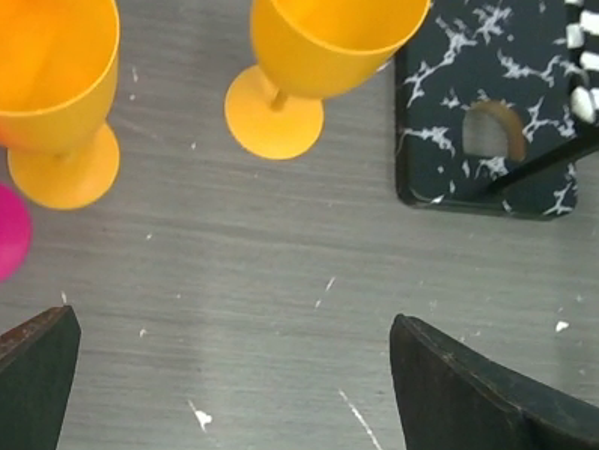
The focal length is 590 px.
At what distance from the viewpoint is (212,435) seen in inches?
14.97

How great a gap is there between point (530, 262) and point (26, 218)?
371mm

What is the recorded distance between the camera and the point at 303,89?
326mm

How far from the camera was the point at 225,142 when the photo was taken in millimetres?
427

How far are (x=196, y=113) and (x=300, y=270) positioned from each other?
13.5 cm

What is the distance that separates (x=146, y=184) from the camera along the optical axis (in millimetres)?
405

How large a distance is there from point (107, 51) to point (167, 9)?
0.617ft

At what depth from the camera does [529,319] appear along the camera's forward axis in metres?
0.458

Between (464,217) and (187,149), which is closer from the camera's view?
(187,149)

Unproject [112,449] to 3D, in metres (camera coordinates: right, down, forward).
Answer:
(-0.120, 0.144, 0.362)

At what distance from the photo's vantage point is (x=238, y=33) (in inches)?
17.65

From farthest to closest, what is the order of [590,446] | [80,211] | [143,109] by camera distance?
[143,109], [80,211], [590,446]

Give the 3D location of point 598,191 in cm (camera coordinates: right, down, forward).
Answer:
(23.8, -2.6, 49.9)

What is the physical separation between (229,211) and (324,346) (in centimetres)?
11.6

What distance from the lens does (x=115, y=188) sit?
399 mm

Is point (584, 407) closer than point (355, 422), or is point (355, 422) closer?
point (584, 407)

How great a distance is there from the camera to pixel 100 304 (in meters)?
0.380

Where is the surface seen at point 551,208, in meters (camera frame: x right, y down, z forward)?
(0.187, -0.012, 0.461)

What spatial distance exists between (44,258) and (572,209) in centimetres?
38.6

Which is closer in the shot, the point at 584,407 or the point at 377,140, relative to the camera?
the point at 584,407

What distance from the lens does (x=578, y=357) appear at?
0.462 metres

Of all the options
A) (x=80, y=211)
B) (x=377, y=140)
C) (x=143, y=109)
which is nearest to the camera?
(x=80, y=211)

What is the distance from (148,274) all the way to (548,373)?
304mm
